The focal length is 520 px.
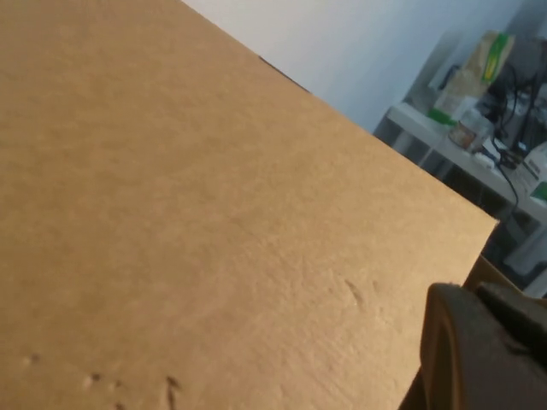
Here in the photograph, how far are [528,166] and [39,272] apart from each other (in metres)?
1.140

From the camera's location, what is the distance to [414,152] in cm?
131.6

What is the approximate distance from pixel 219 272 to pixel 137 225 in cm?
3.5

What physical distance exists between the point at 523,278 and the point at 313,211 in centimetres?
242.8

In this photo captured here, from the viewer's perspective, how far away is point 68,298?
15.8cm

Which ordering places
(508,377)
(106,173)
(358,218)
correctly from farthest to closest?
(358,218), (106,173), (508,377)

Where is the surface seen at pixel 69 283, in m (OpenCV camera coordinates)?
(-0.064, 0.023, 0.163)

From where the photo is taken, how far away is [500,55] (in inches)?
47.97

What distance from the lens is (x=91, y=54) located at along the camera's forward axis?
0.888 ft

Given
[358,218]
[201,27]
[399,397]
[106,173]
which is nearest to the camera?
[399,397]

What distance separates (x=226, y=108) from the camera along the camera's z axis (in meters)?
0.281

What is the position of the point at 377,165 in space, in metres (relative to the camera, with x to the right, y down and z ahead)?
(0.059, -0.026, 0.300)

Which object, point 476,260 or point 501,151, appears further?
point 501,151

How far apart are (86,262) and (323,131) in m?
0.174

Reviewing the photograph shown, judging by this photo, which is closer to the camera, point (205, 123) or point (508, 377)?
point (508, 377)

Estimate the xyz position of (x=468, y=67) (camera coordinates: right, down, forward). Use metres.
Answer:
(0.442, -0.327, 1.199)

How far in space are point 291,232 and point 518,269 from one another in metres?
2.443

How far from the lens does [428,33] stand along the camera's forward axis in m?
1.095

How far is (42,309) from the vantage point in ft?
0.499

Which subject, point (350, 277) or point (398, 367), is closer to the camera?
point (398, 367)

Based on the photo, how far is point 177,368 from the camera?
15.4 cm

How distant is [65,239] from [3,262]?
0.021 m

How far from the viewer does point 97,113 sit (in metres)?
0.234
